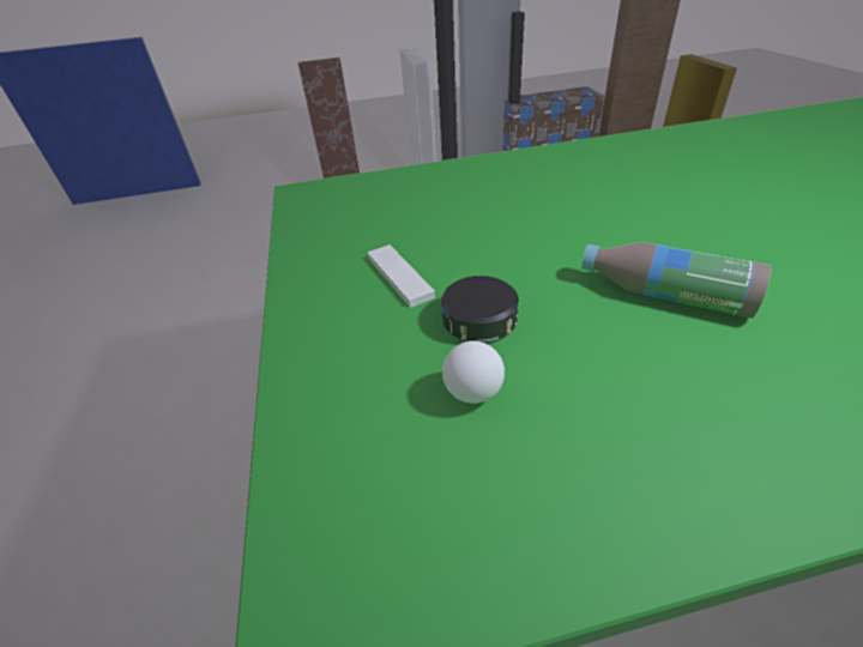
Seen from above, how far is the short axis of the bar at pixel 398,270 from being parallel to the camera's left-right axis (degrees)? 25
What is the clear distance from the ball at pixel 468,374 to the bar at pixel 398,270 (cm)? 12.5
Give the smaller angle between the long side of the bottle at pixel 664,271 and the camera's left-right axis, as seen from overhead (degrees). 28
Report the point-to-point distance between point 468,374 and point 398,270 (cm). 23.8
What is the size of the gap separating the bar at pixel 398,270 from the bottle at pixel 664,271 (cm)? 17.8
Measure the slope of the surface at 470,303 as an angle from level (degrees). 0
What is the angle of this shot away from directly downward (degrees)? 50
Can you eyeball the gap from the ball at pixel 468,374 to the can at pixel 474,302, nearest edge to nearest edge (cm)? 3.8
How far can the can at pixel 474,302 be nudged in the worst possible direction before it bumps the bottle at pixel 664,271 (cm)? 9.7
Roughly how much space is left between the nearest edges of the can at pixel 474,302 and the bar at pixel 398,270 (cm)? 2.6
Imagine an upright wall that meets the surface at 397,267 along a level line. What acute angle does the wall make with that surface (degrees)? 90
